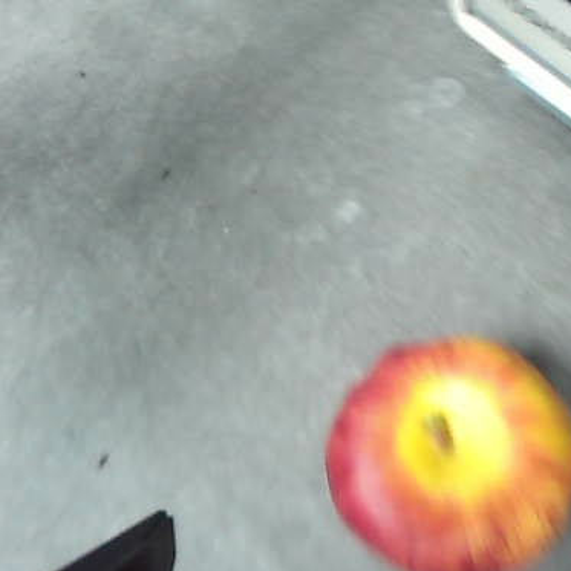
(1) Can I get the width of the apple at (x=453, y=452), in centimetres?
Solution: 7 cm.
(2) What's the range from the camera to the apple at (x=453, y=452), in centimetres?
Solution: 18 cm.
